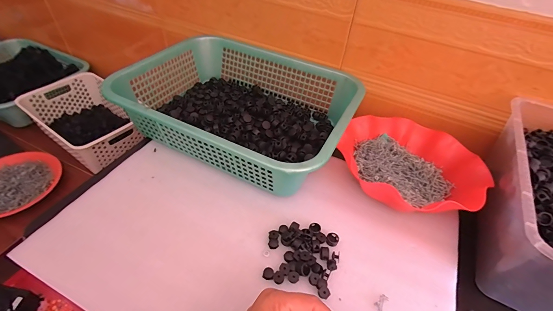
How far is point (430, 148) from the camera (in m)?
0.423
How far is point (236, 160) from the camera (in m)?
0.466
